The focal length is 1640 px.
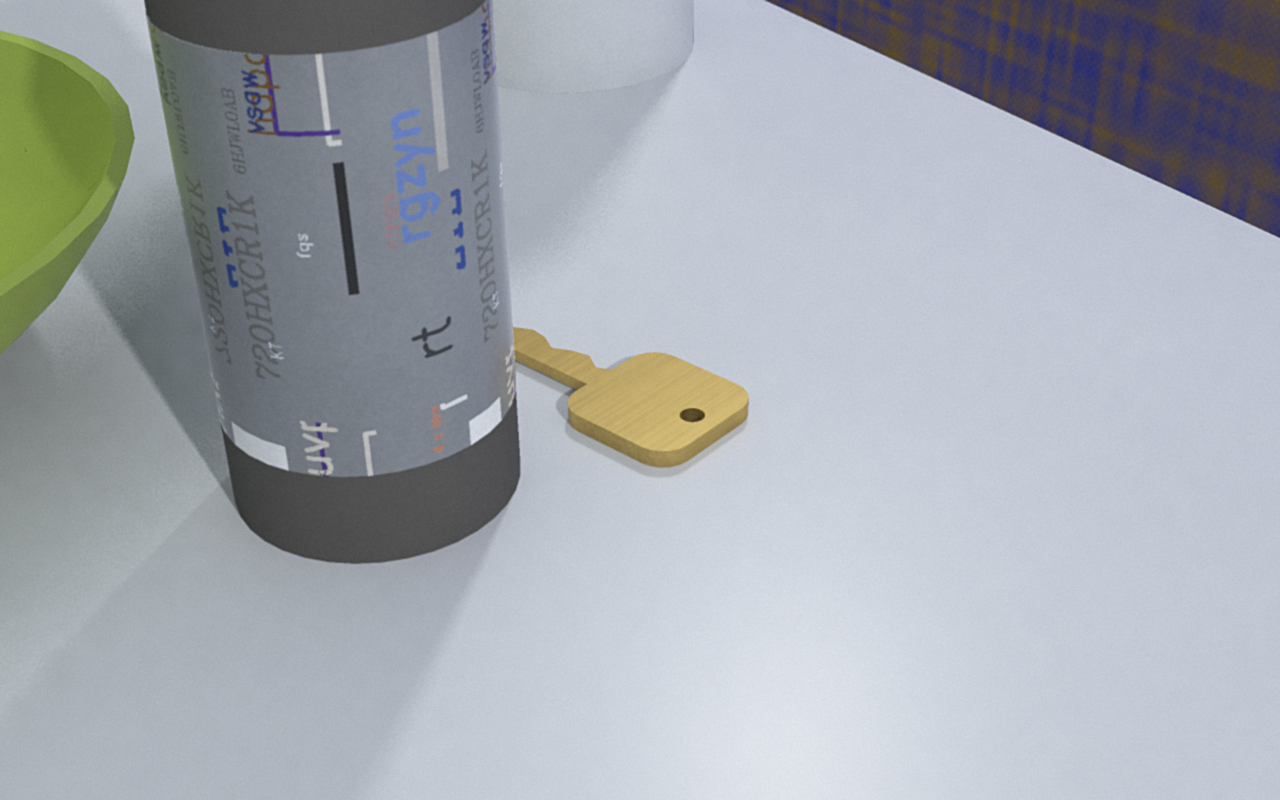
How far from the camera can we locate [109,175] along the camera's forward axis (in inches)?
9.91

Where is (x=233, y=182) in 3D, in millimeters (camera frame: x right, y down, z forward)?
(-49, -26, 199)

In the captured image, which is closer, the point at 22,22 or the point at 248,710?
the point at 248,710

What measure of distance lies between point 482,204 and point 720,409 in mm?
60

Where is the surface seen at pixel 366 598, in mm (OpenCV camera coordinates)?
(-37, 27, 222)

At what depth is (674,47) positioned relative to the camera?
1.239 feet

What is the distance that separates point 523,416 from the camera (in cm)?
25.9

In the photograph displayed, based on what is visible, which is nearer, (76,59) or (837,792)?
(837,792)

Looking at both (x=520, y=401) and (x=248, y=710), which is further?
(x=520, y=401)

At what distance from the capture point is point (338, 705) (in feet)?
0.671

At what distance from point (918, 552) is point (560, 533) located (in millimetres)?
51

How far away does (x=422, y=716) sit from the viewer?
0.665 ft

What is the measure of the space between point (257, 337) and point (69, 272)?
1.91 inches

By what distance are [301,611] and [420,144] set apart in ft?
0.216

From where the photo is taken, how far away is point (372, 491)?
22.2 centimetres

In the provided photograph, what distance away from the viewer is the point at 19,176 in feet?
0.960

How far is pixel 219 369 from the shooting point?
0.221 metres

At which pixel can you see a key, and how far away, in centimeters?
(641, 401), 25.7 centimeters
